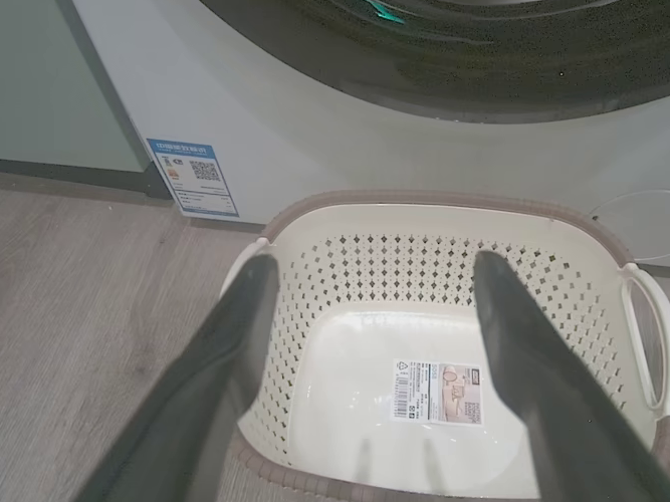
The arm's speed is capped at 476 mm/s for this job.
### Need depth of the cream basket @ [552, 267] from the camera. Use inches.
17.2

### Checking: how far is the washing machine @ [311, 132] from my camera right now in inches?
18.0

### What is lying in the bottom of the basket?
A label with a barcode

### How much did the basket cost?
Can't tell from the photo

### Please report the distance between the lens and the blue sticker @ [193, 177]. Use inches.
21.8

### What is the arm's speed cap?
476 mm/s

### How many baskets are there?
One

